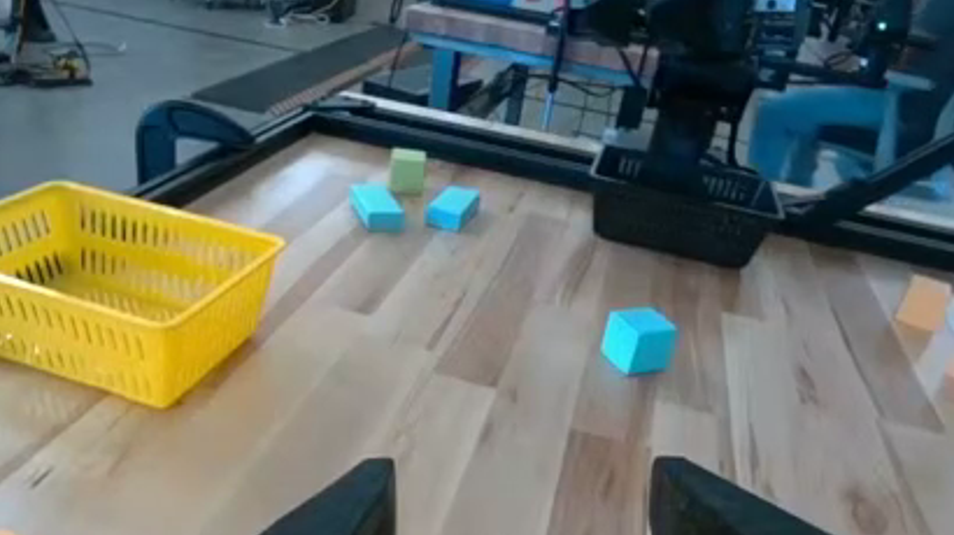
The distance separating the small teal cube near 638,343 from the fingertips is thirty-six centimetres.
